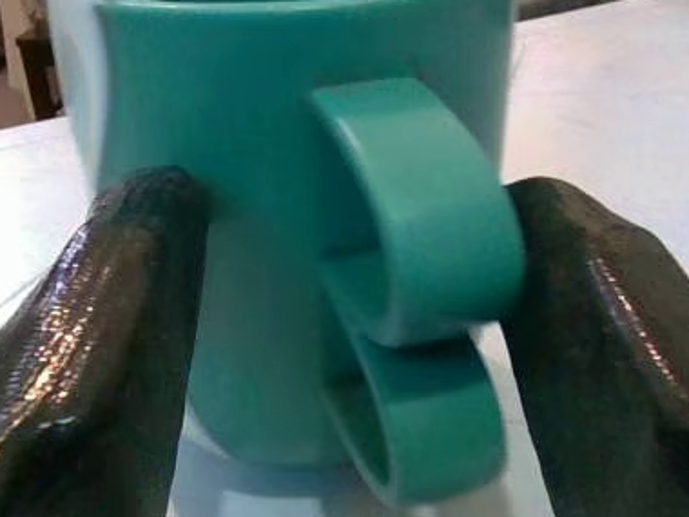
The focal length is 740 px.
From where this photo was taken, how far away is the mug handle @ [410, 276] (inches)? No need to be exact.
Approximately 3in.
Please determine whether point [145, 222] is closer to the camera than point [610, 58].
Yes.
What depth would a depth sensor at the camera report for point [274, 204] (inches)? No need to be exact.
The camera is 4in from point [274, 204].
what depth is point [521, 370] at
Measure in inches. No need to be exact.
That's 3in.
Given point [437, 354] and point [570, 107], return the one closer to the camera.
Point [437, 354], by the look of it.
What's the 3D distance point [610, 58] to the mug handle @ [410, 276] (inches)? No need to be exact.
Approximately 14in.
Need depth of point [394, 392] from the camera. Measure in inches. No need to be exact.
The camera is 3in from point [394, 392].
